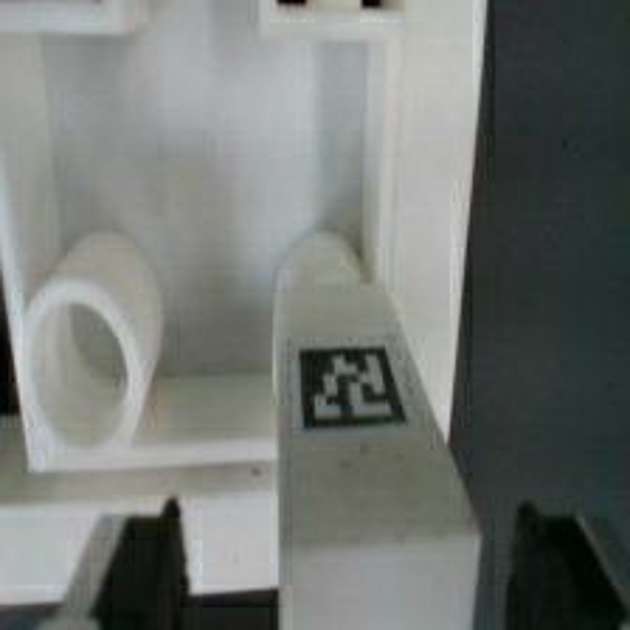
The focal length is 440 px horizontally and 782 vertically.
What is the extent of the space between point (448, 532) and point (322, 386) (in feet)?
0.109

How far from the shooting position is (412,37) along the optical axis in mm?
112

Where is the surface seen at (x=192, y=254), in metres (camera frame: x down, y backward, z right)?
(-0.010, -0.147, -0.042)

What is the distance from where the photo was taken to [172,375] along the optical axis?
15.5 centimetres

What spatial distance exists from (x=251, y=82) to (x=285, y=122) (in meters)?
0.012

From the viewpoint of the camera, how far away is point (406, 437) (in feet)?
0.281

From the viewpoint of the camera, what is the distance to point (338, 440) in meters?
0.085

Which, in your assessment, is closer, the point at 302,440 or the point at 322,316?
the point at 302,440

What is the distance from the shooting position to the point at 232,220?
0.146m

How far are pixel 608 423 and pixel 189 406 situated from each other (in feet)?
0.533

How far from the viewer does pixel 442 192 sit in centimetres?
12.1

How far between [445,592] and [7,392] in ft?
0.488

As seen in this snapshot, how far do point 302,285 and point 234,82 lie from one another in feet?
0.138

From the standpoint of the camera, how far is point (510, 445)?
0.176 metres

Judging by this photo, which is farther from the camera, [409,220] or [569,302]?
[569,302]

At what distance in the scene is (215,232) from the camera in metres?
0.146

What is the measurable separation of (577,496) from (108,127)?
0.636 feet

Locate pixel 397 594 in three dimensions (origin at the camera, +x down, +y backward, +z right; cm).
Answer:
(2.6, -7.3, 1.3)

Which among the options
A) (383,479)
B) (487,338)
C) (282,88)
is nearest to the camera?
(383,479)

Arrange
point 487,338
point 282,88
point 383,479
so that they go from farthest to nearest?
point 487,338
point 282,88
point 383,479

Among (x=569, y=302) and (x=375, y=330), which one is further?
(x=569, y=302)

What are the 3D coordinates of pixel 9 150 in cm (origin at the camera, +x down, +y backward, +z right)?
(-2.4, -11.6, -8.1)

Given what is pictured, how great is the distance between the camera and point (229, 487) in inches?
5.38
